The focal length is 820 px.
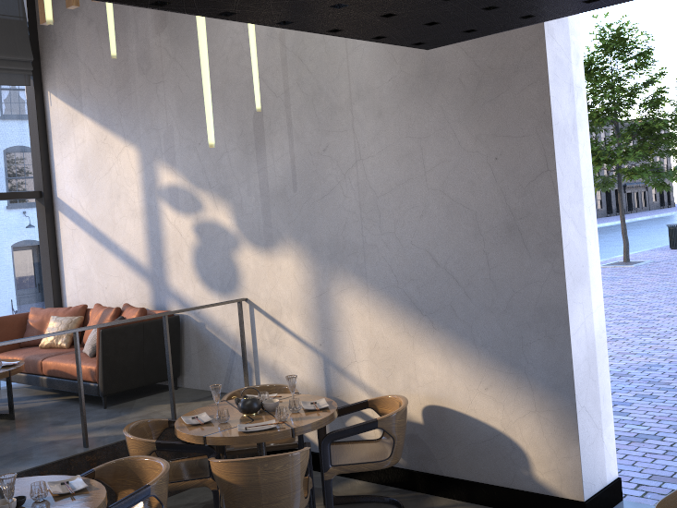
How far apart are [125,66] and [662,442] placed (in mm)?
5969

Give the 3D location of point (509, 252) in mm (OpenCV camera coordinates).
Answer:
(1107, -10, 5283)

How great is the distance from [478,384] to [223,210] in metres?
2.85

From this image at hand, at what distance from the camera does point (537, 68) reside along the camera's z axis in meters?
5.01

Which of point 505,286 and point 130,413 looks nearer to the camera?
point 505,286

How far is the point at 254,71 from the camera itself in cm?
597

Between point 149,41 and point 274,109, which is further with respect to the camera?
point 149,41

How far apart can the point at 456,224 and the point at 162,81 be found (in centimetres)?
351

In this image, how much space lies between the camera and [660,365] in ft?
31.3

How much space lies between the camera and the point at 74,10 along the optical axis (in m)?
8.53

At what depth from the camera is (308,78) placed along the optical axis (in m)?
6.34

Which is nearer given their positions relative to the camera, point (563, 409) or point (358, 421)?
point (563, 409)

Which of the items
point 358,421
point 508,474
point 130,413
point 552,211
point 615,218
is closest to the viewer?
point 552,211

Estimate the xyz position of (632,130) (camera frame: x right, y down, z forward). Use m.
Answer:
(7.59, -3.18, 20.86)

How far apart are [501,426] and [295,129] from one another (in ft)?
9.08

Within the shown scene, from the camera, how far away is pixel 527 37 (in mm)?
5033

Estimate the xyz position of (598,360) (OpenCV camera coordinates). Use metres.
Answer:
(1.69, 0.69, 5.31)

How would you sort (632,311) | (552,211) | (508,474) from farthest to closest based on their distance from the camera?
1. (632,311)
2. (508,474)
3. (552,211)

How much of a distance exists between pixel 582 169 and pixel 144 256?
4.51 metres

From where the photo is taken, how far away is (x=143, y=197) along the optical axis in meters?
7.99

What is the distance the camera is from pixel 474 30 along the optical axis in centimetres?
110

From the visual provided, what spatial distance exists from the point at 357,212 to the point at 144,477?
2433 mm

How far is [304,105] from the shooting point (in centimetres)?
641
